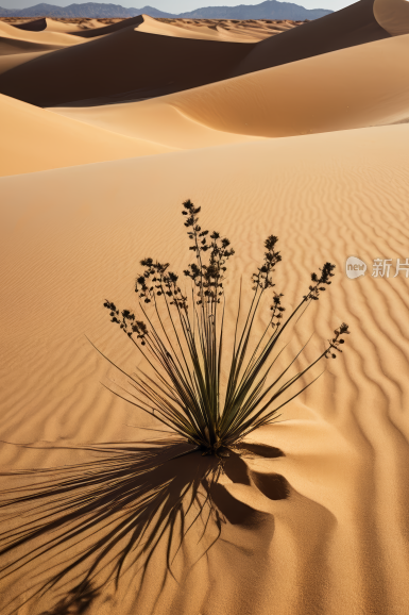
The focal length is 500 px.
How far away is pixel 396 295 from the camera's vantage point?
4.77m

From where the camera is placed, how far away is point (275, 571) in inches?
79.6

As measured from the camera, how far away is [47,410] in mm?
3715

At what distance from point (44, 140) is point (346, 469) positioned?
58.7ft

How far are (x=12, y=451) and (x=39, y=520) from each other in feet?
2.78

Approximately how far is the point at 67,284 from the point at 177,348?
254 cm

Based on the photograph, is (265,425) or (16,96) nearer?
(265,425)

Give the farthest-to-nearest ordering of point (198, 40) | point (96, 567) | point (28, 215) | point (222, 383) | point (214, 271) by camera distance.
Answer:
point (198, 40) → point (28, 215) → point (222, 383) → point (214, 271) → point (96, 567)

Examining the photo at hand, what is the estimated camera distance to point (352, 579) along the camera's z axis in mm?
1968

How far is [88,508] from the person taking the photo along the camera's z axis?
253cm

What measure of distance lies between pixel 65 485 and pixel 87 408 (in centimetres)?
93

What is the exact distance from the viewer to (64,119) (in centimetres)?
2069

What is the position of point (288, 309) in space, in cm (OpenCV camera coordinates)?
(82, 1, 483)

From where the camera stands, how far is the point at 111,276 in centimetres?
636

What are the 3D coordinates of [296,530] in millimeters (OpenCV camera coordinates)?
(398, 945, 2196)

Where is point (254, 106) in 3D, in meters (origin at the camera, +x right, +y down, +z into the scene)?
(3.09, -12.43, 29.88)

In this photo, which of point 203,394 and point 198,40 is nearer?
point 203,394

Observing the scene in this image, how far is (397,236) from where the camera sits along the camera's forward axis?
6.21m

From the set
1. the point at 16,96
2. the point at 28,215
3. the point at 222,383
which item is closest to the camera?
the point at 222,383

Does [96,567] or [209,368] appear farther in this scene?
[209,368]

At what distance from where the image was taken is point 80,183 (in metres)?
11.4

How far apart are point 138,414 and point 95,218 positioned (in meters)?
5.95

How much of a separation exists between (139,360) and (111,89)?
161ft
